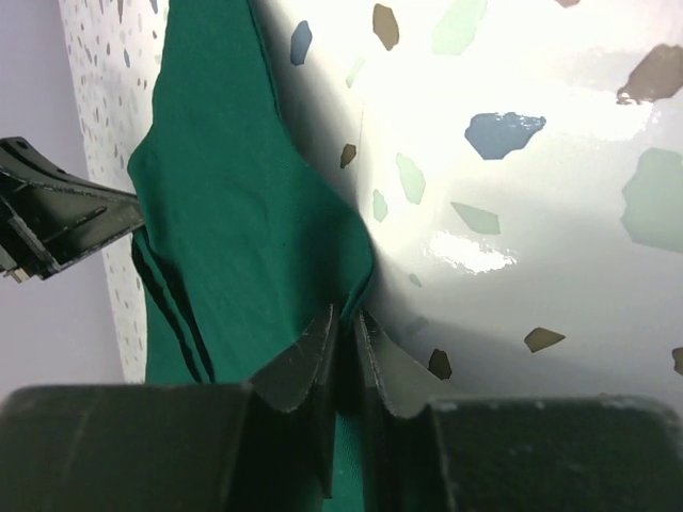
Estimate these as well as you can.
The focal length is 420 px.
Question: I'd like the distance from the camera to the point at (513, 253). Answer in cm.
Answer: Roughly 10 cm from the viewpoint.

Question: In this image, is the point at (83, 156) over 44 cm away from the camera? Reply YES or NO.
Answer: YES

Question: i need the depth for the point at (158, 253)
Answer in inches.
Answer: Approximately 12 in.

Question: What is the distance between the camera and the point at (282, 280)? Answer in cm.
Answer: Looks like 16 cm.

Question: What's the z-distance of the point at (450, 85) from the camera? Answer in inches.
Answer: Looks like 4 in.

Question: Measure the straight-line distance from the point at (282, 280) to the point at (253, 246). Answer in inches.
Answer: It comes to 2 in.

